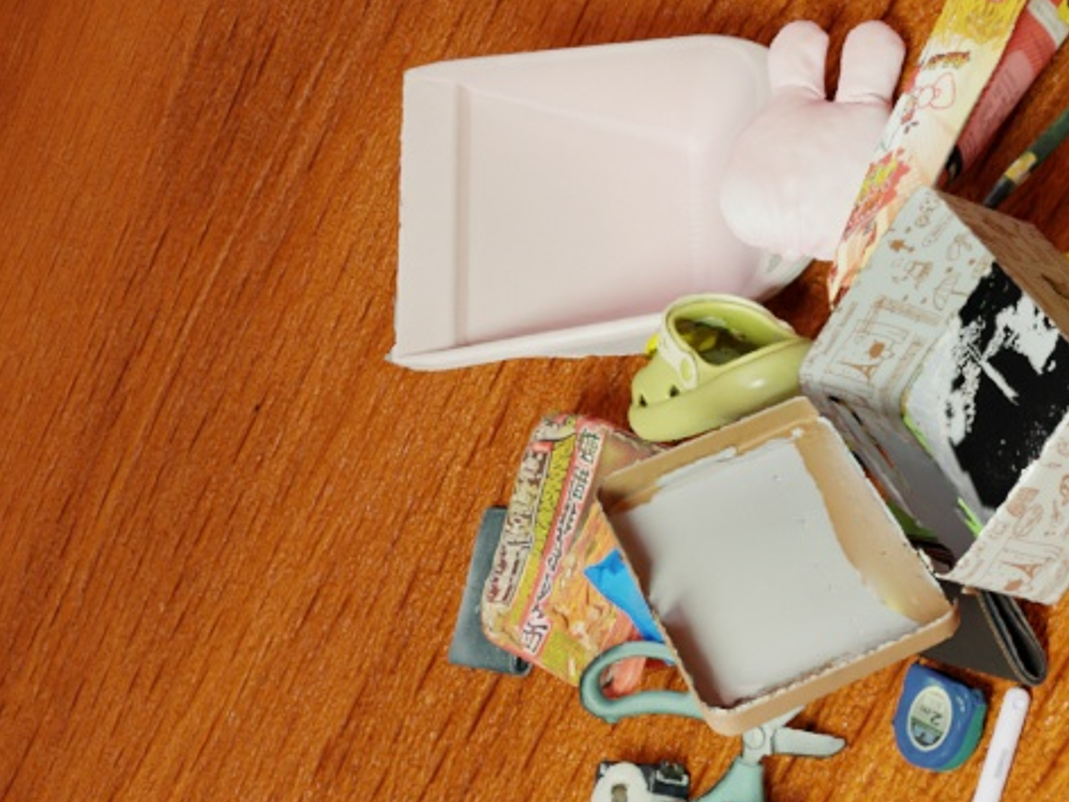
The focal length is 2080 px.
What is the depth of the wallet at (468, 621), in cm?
148.9
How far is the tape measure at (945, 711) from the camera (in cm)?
112.1
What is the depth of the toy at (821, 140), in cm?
126.1
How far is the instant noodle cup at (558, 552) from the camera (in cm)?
133.9
